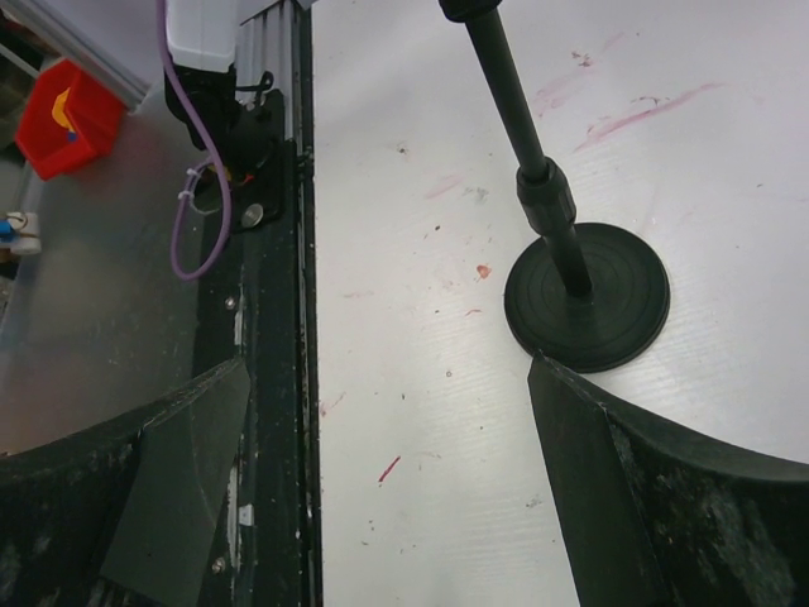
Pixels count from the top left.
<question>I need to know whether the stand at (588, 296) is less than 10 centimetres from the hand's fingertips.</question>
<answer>No.</answer>
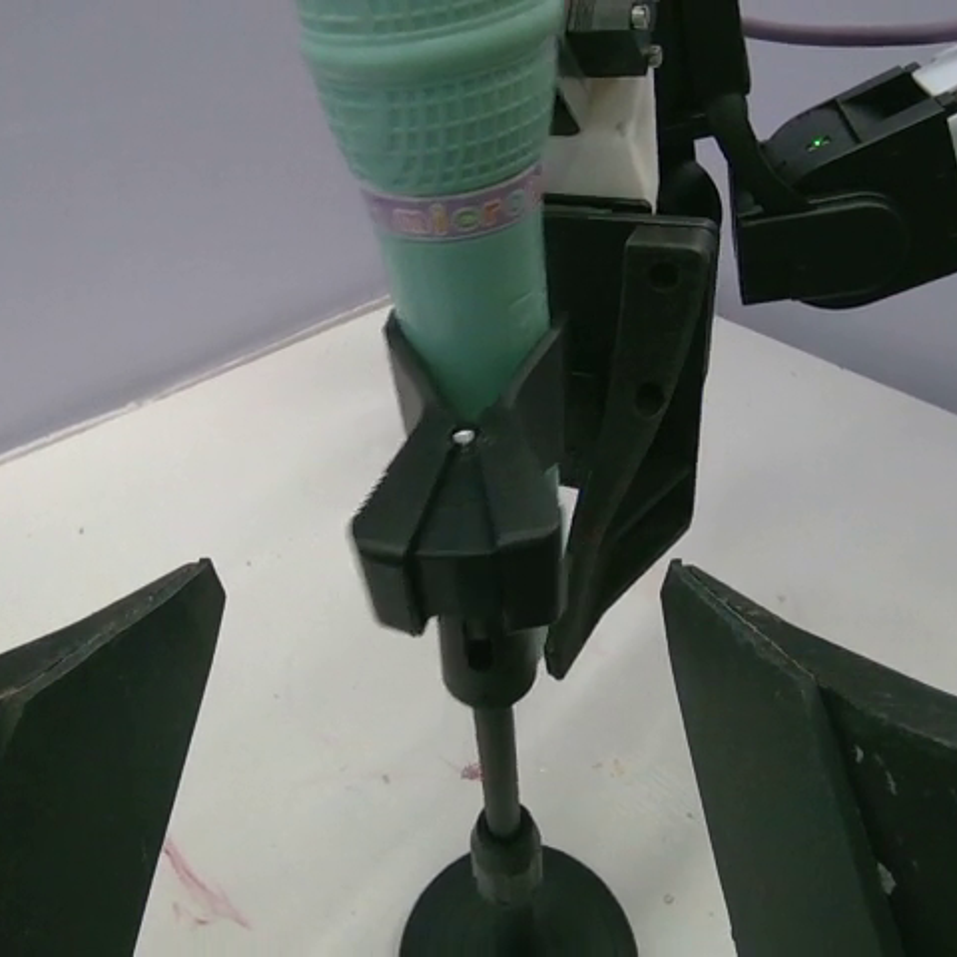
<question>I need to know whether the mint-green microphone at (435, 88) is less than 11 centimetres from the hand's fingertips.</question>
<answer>Yes.</answer>
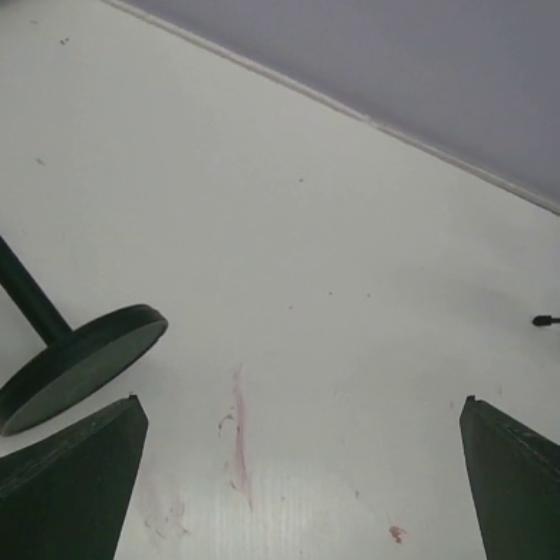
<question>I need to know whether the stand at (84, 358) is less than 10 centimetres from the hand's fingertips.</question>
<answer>No.</answer>
